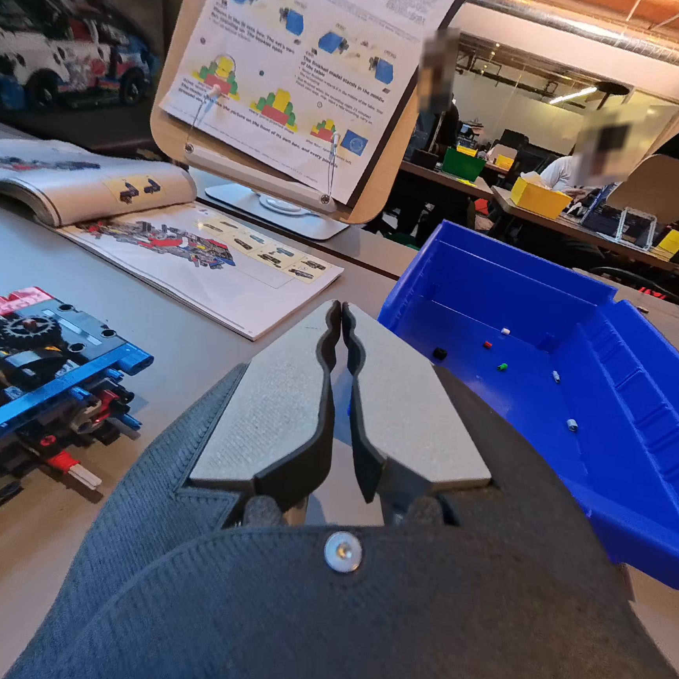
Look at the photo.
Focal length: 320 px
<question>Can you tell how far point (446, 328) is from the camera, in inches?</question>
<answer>about 15 in</answer>
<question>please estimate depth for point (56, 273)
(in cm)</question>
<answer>about 27 cm</answer>
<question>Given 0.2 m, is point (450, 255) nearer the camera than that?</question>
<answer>no</answer>
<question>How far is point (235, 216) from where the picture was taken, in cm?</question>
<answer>about 48 cm</answer>
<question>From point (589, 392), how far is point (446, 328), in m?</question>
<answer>about 0.15 m</answer>
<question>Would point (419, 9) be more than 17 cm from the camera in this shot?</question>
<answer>yes</answer>
